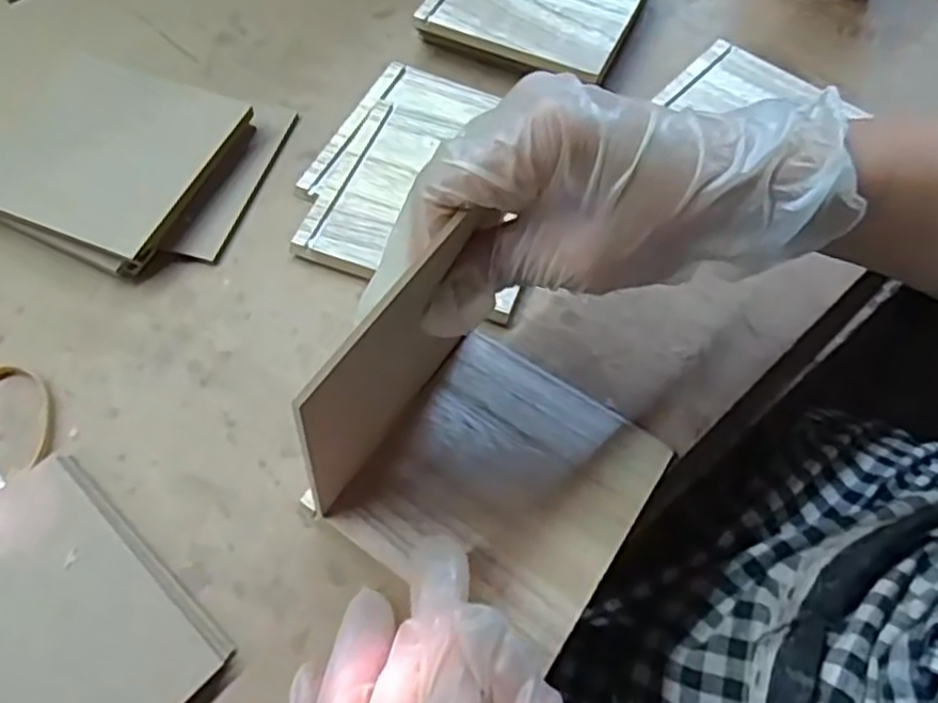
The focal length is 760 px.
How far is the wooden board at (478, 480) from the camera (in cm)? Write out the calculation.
Edge pixels: (397, 429), (613, 559)
Physical size ≈ 9.9 cm
Size in the image = √((613 − 397)² + (559 − 429)²) = 252 px
Depth = focal length × physical size ÷ size in the image = 760 × 9.9 ÷ 252 = 29.9 cm
